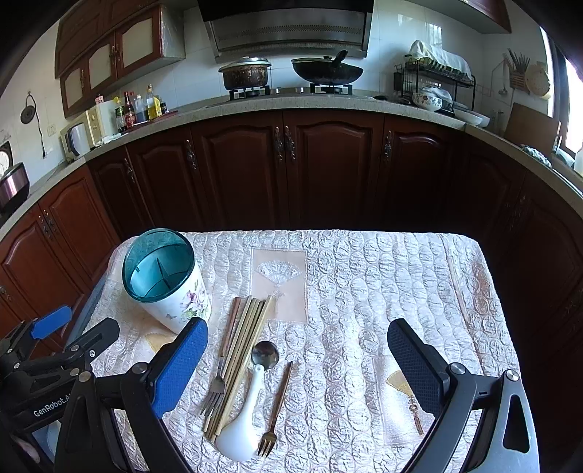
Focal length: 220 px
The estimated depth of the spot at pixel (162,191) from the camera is 38.8 inches.
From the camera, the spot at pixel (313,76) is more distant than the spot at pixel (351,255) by 14.5 inches.
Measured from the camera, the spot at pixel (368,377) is 10.5 inches away.
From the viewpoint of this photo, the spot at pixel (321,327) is 13.1 inches away.
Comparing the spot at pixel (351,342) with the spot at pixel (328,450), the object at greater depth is the spot at pixel (351,342).
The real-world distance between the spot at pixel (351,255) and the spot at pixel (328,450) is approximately 12.6 inches.
